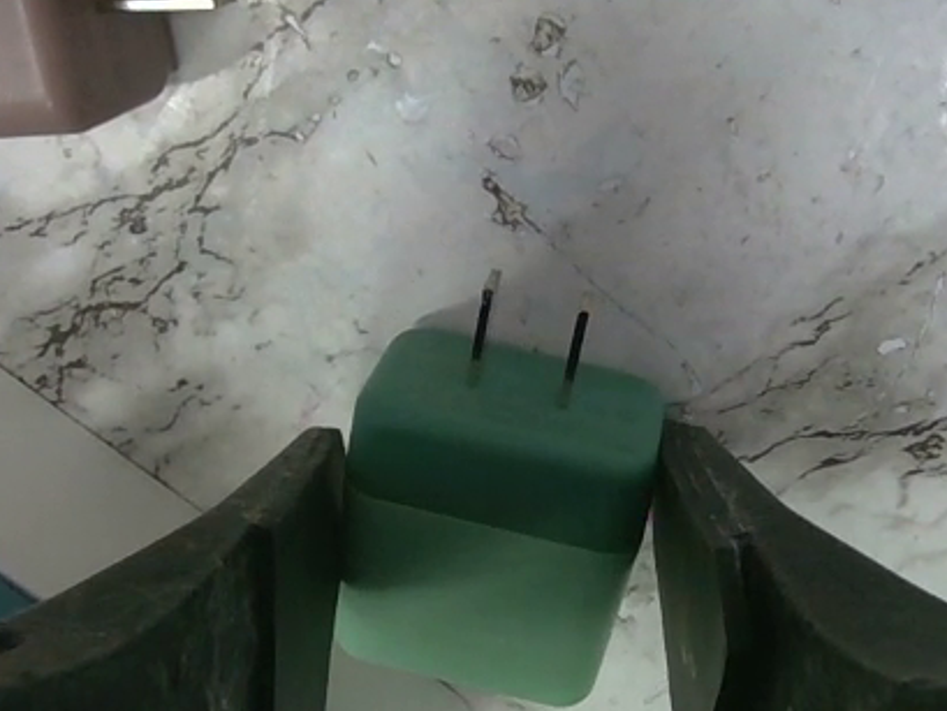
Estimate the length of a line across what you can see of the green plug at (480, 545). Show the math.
Actual span ≈ 4.9 cm
Endpoints: (447, 680), (528, 354)
Span in pixels = √((528 − 447)² + (680 − 354)²) = 336 px
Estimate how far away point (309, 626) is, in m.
0.11
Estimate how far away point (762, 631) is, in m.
0.08
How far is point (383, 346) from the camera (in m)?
0.15
